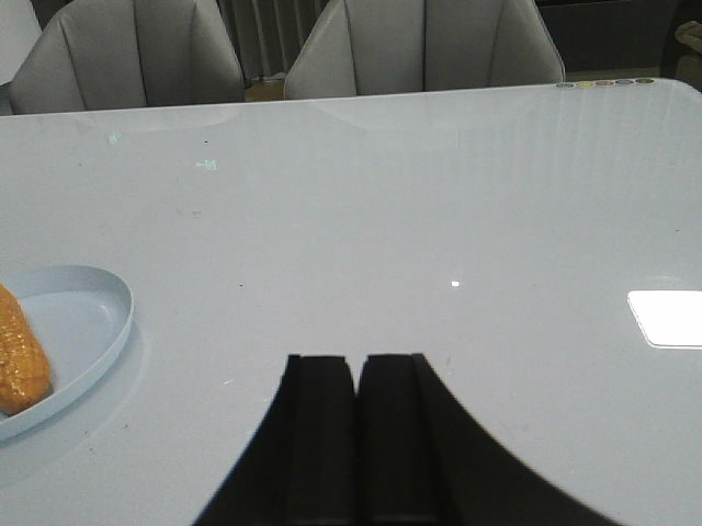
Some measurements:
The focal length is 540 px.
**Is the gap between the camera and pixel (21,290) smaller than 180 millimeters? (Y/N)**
N.

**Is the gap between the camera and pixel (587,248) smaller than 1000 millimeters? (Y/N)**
Y.

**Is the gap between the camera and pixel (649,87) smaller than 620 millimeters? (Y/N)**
N.

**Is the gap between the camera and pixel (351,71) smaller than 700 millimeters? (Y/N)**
N.

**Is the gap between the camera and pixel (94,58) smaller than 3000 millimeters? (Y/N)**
Y.

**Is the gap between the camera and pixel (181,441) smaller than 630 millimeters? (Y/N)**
Y.

